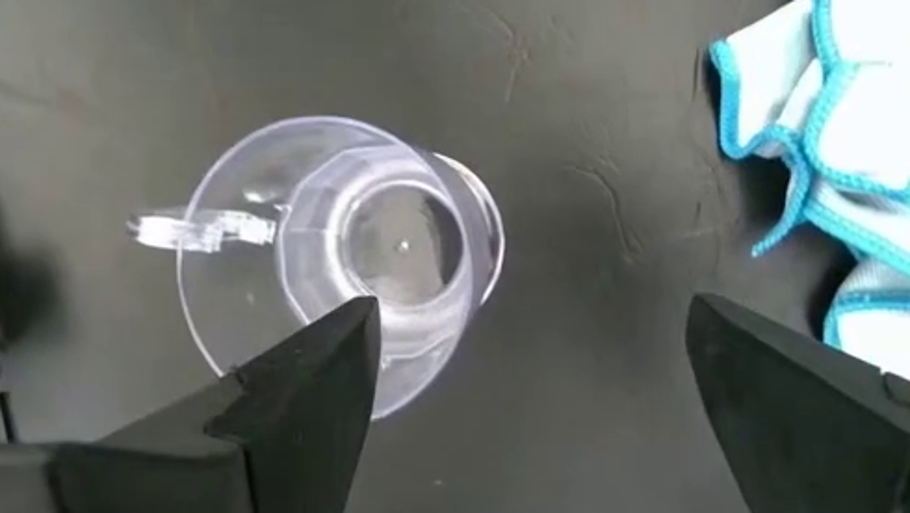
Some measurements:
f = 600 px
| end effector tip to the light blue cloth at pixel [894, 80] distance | 4.8 inches |
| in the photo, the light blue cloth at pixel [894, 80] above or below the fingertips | above |
